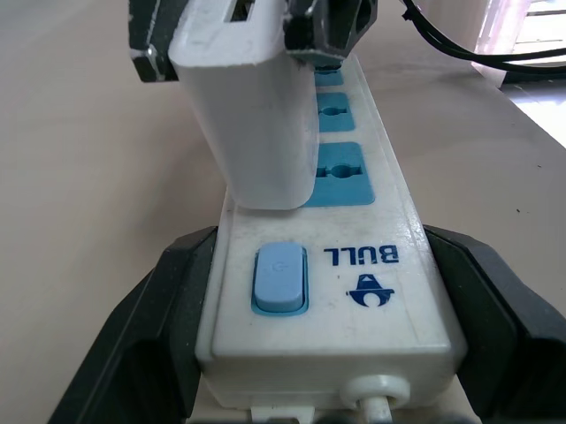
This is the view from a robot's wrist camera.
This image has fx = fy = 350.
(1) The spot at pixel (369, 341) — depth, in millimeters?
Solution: About 73 millimeters.
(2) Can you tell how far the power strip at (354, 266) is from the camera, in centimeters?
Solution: About 9 centimeters.
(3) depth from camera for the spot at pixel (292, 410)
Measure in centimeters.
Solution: About 9 centimeters.
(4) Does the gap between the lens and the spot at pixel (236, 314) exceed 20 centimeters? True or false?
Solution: False.
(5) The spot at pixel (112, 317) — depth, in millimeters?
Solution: About 66 millimeters.
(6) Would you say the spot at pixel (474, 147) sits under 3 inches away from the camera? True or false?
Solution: False.
